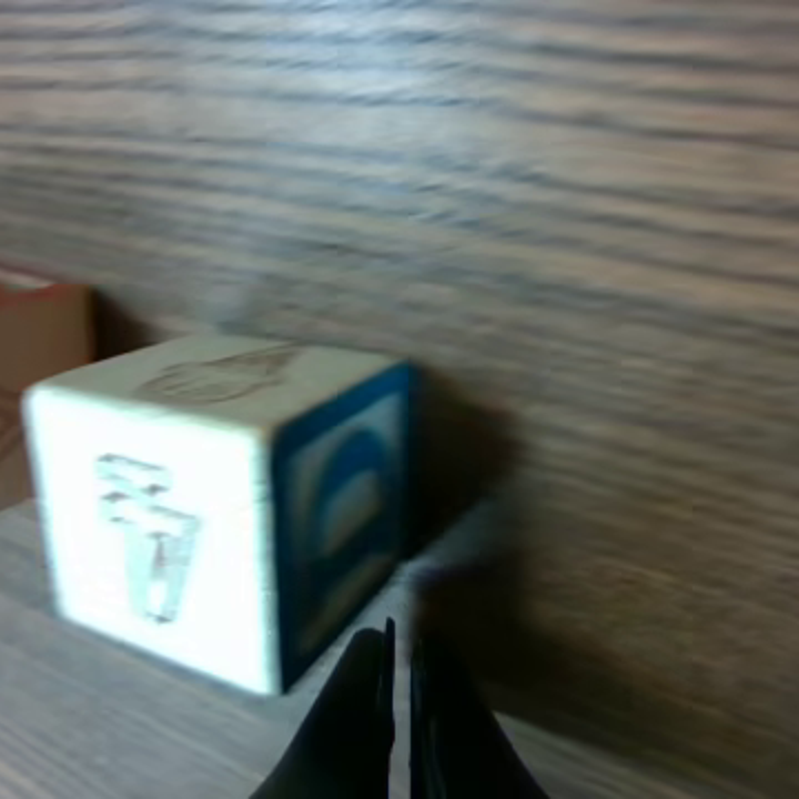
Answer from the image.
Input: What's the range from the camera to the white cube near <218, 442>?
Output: 6.4 cm.
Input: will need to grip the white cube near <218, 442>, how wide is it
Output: 4.1 cm.
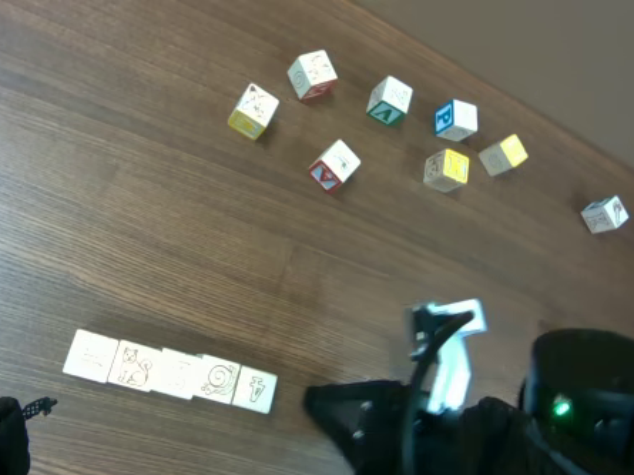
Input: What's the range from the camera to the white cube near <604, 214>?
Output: 52.7 cm.
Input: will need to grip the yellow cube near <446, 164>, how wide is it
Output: 4.3 cm.
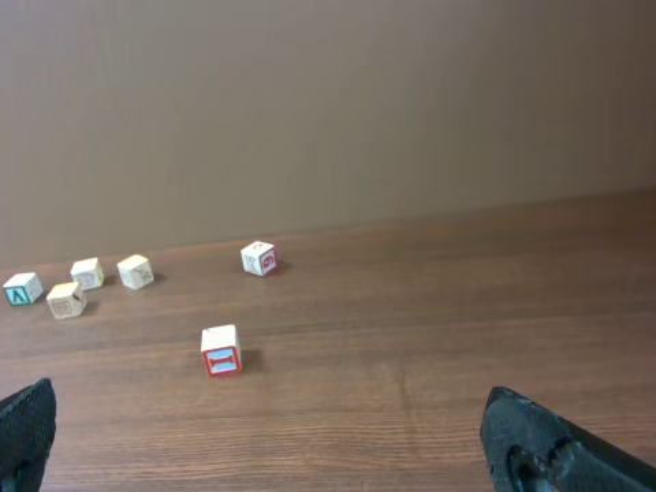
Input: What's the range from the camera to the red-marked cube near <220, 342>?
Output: 38.2 cm.
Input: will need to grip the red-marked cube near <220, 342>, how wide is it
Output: 3.2 cm.
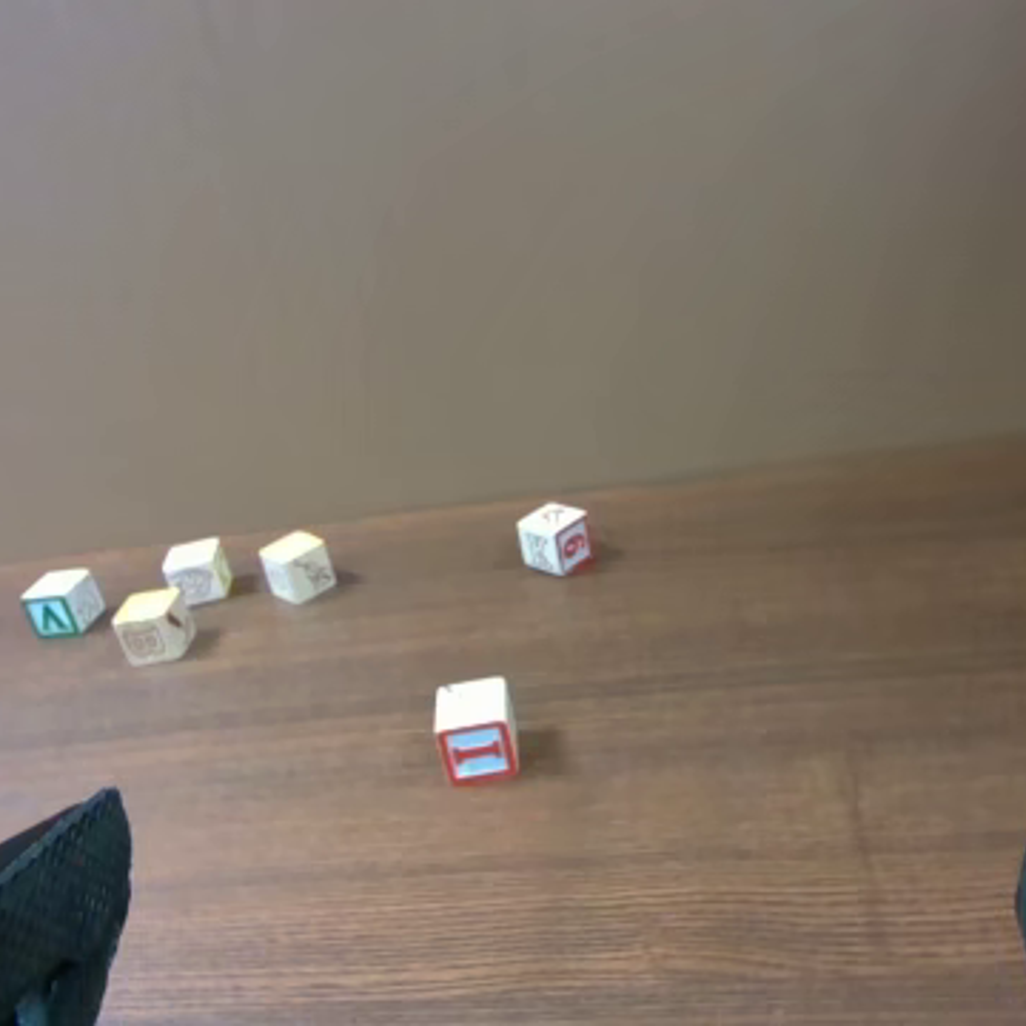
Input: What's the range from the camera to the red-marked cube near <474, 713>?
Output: 38.3 cm.
